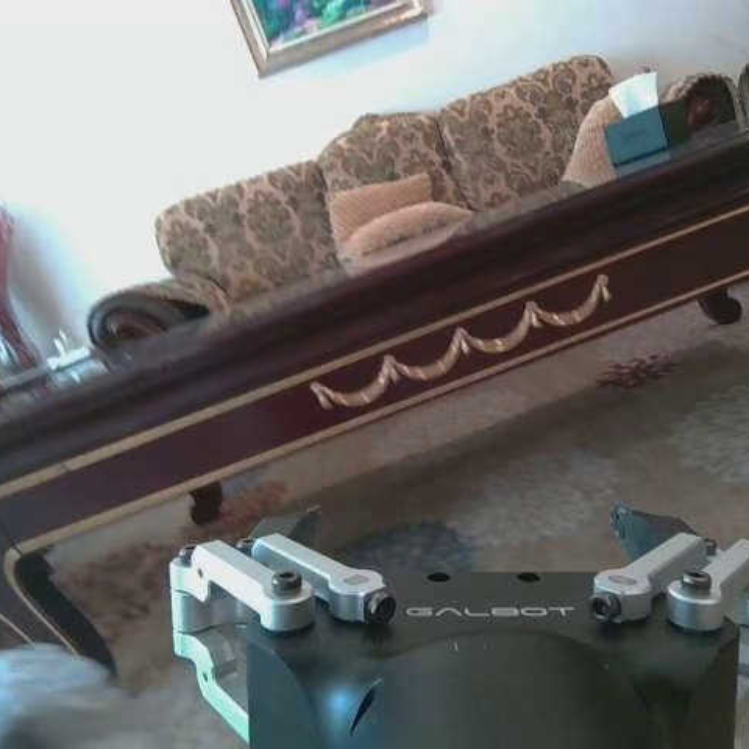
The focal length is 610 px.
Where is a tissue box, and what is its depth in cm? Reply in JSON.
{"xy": [656, 128], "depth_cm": 114.9}
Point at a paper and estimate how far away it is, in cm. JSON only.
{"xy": [635, 94], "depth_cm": 120.4}
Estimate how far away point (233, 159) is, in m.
2.758
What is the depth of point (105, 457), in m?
0.866
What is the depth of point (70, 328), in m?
2.844
